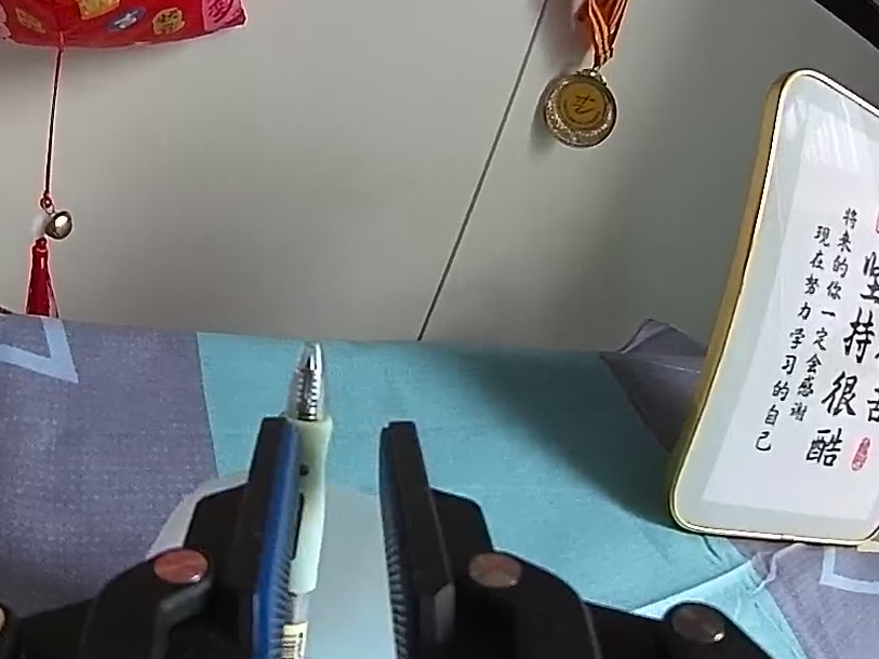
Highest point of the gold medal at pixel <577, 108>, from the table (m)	0.131
